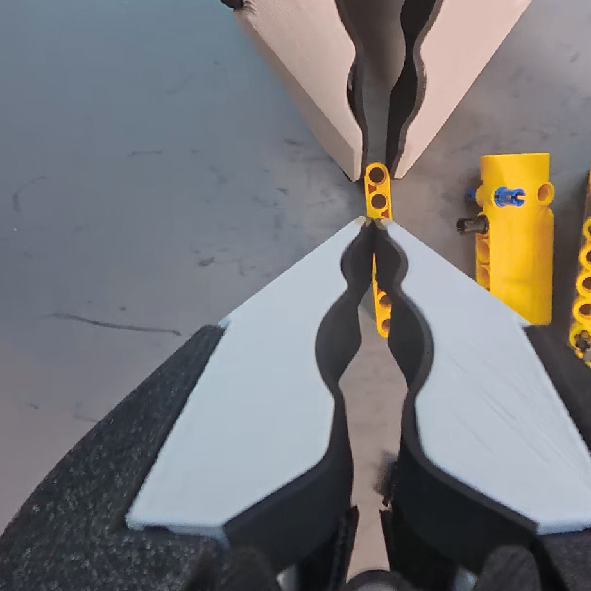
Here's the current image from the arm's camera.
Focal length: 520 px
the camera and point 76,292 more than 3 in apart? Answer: Yes
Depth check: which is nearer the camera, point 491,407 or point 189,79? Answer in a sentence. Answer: Point 491,407 sits closer.
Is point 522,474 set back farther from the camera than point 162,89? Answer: No
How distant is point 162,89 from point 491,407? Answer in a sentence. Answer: They're about 5.6 in apart.
